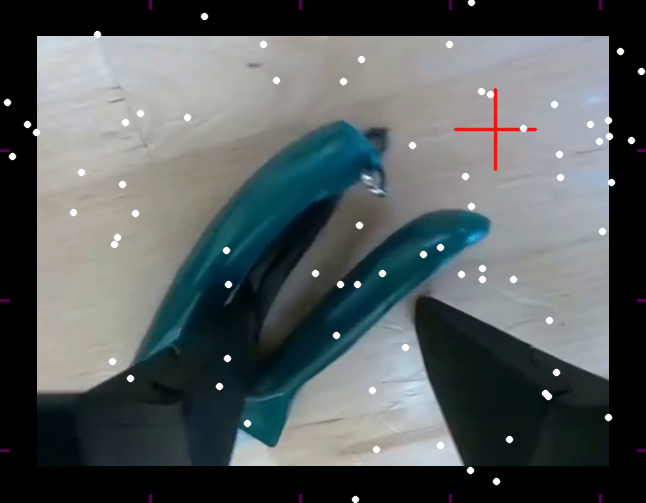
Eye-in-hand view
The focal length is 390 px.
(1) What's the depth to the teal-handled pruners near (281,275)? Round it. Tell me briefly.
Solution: The camera is 4 in from the teal-handled pruners near (281,275).
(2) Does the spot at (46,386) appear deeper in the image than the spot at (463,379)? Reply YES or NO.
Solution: YES
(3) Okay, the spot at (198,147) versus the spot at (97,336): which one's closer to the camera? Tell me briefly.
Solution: The spot at (198,147).
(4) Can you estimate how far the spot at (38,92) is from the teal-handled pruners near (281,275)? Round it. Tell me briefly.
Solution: Estimated: 3 in.
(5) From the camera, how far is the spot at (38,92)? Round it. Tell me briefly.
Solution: I'd estimate 3 in.
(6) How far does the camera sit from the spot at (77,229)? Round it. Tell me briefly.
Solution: I'd say 4 in.
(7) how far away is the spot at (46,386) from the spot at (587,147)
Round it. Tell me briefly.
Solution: About 7 in.
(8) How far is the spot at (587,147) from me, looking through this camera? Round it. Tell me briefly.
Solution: About 4 in from the camera.
